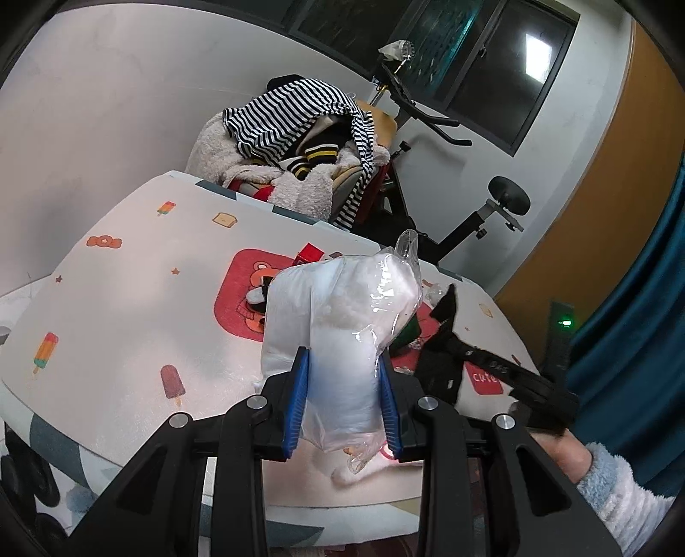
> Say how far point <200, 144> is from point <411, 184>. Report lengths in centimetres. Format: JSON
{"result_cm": 108.6}
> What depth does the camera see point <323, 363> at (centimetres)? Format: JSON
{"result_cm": 10.1}
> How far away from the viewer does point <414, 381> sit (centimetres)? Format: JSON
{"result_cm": 9.2}
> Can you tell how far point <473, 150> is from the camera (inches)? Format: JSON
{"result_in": 43.5}
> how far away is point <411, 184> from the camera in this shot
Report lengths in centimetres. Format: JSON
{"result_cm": 135.7}
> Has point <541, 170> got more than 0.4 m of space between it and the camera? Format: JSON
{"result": true}
